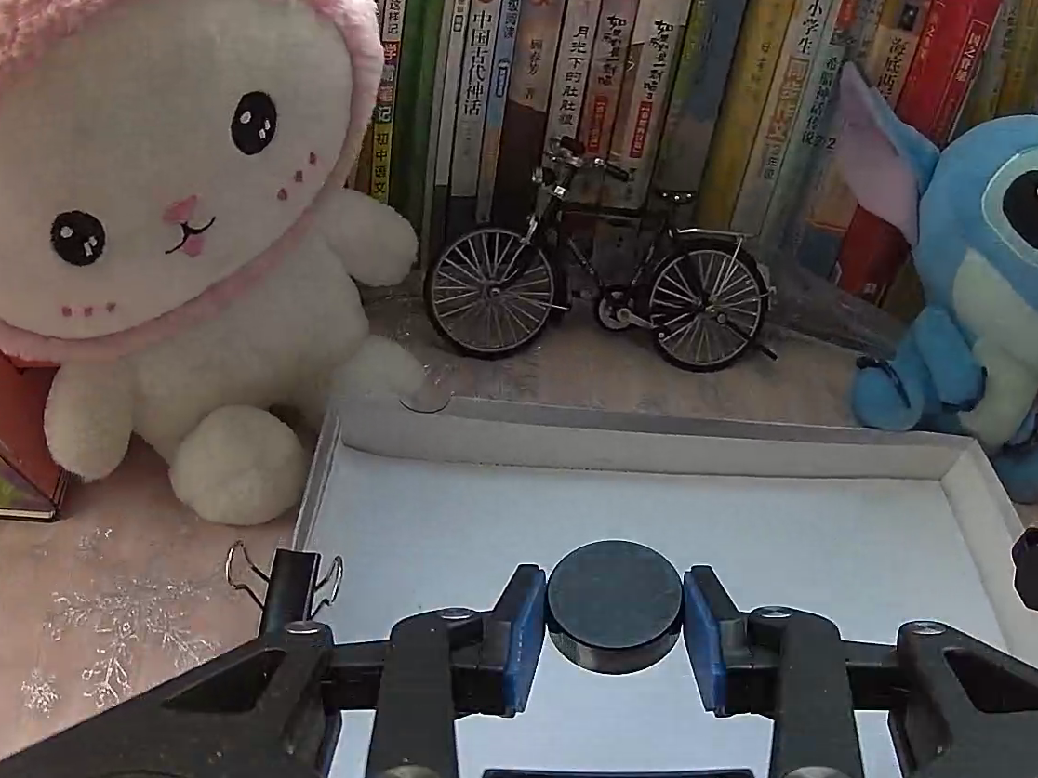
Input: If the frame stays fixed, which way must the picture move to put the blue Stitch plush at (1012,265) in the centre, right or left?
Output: Left.
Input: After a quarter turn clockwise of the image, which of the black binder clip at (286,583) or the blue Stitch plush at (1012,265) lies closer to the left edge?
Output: The black binder clip.
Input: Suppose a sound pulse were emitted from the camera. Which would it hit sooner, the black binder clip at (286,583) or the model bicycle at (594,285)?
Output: The black binder clip.
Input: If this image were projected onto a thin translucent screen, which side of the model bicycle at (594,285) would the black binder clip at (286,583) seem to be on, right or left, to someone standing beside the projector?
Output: Left.
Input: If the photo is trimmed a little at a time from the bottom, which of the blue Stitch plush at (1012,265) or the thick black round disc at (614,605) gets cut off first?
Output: The thick black round disc.
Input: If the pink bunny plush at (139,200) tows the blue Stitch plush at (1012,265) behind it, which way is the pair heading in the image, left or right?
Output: Left.
